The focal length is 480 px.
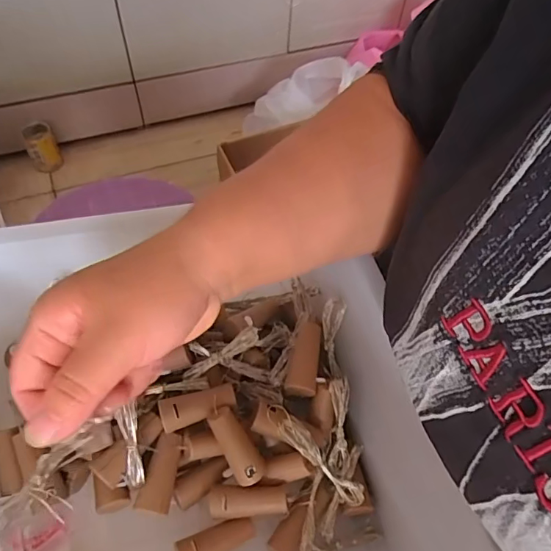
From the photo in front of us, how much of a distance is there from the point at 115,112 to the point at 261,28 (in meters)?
0.410

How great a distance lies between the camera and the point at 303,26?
3.832 feet

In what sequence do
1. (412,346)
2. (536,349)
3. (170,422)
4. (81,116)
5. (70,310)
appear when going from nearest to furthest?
(536,349)
(70,310)
(412,346)
(170,422)
(81,116)

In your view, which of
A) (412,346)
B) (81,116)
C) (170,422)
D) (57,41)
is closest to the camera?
(412,346)

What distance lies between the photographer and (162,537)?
1.046ft

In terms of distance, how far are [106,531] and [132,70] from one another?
1115 mm

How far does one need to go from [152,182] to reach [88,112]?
48.3cm

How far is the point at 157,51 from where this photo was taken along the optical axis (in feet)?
3.706

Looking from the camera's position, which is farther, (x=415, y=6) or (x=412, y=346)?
(x=415, y=6)

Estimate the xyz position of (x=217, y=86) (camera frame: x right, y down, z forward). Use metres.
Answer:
(-0.149, -0.481, 1.220)

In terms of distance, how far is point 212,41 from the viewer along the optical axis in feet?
3.707

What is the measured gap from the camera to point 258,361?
35.7 centimetres

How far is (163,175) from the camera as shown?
1174 mm

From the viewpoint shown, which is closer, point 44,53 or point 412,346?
point 412,346

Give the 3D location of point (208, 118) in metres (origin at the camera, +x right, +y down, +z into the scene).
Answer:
(-0.178, -0.415, 1.270)

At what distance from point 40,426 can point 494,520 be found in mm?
199

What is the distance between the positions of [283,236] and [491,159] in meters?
0.109

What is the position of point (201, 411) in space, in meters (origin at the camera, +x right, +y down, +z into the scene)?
(-0.049, 0.090, 0.315)

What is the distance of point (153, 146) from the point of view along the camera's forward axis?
3.886ft

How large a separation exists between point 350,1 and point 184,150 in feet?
1.793

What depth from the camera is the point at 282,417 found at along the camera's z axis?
0.315 metres

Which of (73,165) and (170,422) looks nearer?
(170,422)

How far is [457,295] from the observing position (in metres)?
0.215
